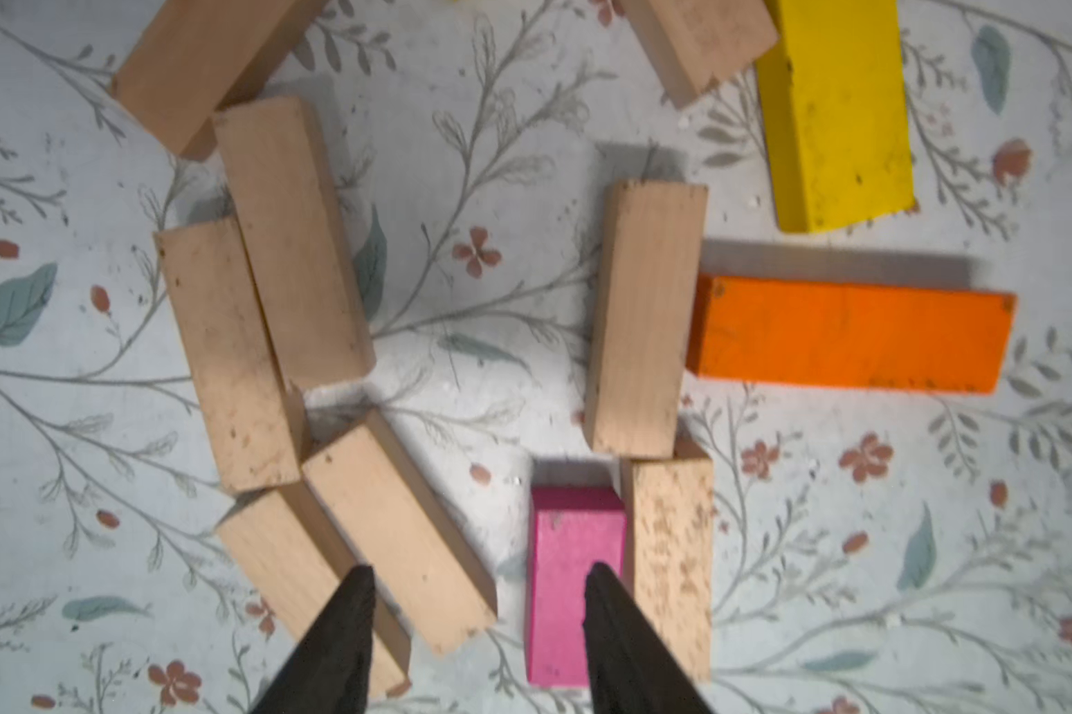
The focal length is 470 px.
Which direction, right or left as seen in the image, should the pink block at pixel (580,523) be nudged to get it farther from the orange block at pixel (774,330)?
left
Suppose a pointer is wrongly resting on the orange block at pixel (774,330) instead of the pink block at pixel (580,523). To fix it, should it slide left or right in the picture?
left
